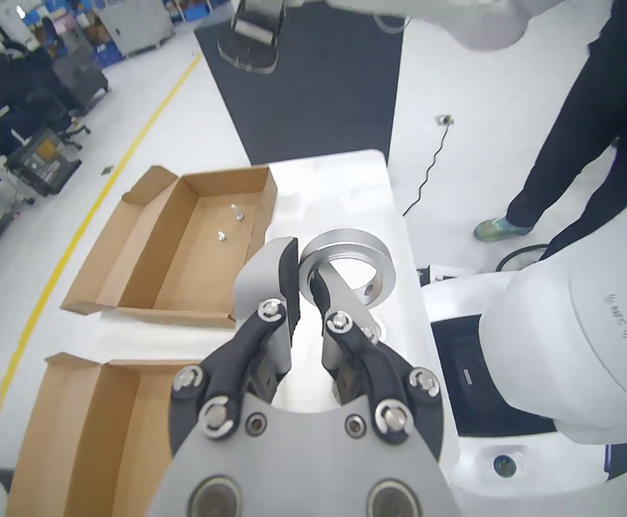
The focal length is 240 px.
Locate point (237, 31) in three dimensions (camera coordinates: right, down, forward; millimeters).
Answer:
(-71, -239, 228)

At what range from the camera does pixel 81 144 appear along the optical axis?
255.4 centimetres

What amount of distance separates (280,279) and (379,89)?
3.718 ft

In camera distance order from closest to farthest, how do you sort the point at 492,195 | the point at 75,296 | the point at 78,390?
1. the point at 78,390
2. the point at 75,296
3. the point at 492,195

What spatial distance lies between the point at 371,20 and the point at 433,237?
0.952 m

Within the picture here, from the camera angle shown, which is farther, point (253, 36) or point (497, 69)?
point (497, 69)

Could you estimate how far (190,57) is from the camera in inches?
135.44

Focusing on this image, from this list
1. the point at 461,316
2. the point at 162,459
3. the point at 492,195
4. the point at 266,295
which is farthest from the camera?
the point at 492,195

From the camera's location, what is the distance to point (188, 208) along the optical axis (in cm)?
53.8

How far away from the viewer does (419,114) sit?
1.765m

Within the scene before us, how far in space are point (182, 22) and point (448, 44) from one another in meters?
5.749

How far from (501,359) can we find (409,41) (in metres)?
3.601

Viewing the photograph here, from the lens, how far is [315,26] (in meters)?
0.756

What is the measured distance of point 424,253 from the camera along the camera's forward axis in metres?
1.180

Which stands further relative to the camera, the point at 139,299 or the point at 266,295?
the point at 139,299

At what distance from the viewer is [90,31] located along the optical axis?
3695 mm

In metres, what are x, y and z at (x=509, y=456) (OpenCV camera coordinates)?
(0.465, 0.443, 0.479)

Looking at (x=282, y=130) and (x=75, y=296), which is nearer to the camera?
(x=75, y=296)

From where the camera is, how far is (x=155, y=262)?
0.448m

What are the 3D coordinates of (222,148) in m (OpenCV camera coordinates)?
(-0.716, -0.970, 1.980)

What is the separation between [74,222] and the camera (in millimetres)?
1834

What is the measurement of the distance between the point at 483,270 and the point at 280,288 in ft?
4.283

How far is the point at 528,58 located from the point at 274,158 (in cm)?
299.4
